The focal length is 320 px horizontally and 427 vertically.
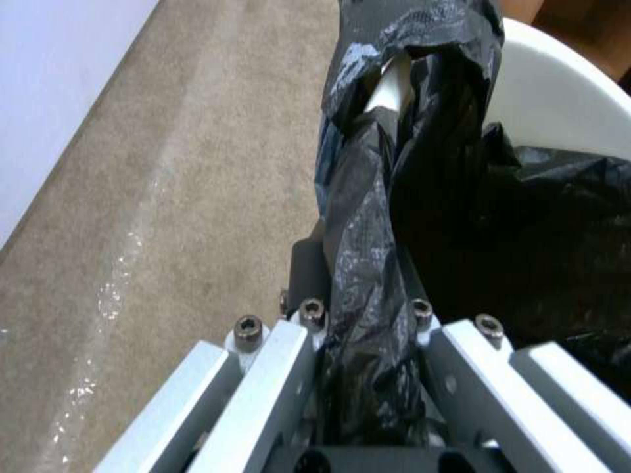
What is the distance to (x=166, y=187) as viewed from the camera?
0.59 m

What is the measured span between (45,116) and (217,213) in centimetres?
28.2

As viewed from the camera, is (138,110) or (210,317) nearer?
(210,317)

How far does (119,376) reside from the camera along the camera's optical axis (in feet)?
1.43

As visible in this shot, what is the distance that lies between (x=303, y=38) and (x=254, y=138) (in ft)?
1.18

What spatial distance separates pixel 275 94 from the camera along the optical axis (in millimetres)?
774

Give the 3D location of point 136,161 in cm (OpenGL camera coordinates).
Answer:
(-33.5, 10.4, -59.9)

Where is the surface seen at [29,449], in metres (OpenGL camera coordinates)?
(-0.340, -0.192, -0.381)

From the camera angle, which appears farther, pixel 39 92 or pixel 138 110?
pixel 138 110

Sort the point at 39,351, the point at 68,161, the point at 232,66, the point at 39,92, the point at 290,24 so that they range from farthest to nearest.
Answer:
the point at 290,24 → the point at 232,66 → the point at 68,161 → the point at 39,92 → the point at 39,351

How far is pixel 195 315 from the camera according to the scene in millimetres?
494

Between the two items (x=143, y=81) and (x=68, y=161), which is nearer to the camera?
(x=68, y=161)

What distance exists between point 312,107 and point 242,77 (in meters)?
0.18

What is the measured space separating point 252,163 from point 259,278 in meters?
0.20

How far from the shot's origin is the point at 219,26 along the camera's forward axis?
33.58 inches

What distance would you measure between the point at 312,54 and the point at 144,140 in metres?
0.48

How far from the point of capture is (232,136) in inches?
26.88

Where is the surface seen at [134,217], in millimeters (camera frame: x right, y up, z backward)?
(-309, 22, -547)

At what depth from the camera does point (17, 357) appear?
419 mm

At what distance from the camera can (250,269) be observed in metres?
0.55

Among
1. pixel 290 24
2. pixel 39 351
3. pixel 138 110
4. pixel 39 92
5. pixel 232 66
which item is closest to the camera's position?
pixel 39 351

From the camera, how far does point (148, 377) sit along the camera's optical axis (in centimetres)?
44.2

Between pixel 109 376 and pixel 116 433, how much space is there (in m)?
0.06
